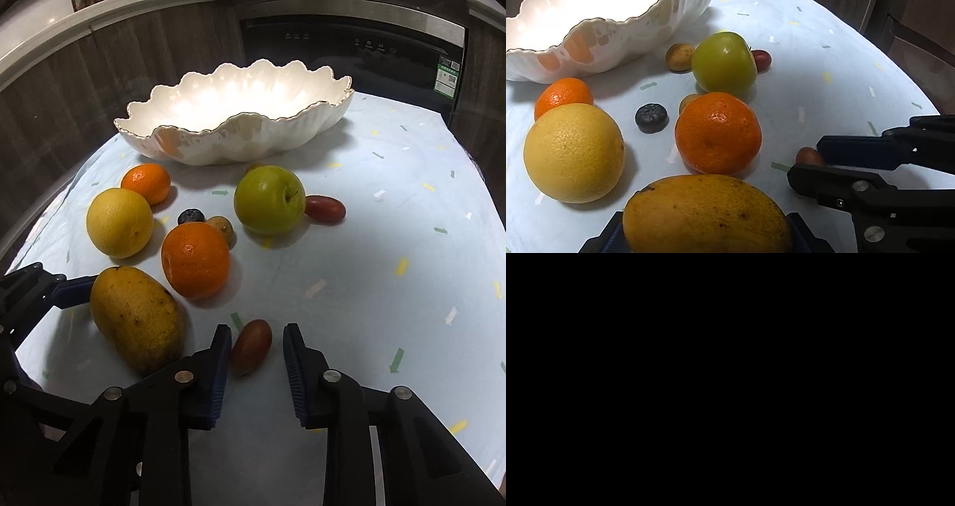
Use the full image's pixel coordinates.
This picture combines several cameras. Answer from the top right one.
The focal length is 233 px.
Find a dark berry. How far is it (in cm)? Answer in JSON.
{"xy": [651, 118], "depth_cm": 14.7}
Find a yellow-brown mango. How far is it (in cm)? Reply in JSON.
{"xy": [710, 225], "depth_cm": 8.4}
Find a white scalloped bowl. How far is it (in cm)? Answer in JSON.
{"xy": [618, 48], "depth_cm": 14.9}
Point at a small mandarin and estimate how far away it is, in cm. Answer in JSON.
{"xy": [563, 92], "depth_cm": 12.6}
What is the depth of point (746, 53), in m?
0.14
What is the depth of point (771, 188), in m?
0.13
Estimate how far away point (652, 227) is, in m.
0.08
